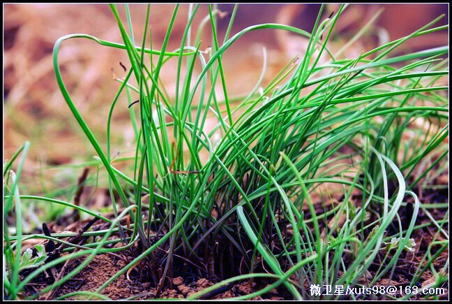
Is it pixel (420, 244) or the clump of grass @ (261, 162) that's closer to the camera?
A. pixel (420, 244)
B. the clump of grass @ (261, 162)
B
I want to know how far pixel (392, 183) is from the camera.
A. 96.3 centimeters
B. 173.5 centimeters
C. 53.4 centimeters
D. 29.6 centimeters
C
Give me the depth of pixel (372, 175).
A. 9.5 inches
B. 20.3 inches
B
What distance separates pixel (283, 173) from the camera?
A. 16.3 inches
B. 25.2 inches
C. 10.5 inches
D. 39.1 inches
A
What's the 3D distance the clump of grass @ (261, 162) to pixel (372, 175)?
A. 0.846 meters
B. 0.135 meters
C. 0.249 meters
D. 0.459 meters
B
